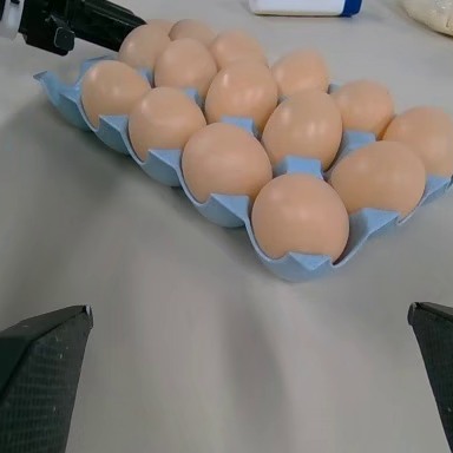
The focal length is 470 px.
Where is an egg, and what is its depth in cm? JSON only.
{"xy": [300, 217], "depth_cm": 19.8}
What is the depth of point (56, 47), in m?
0.335
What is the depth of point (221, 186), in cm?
21.9
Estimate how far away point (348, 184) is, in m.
0.224
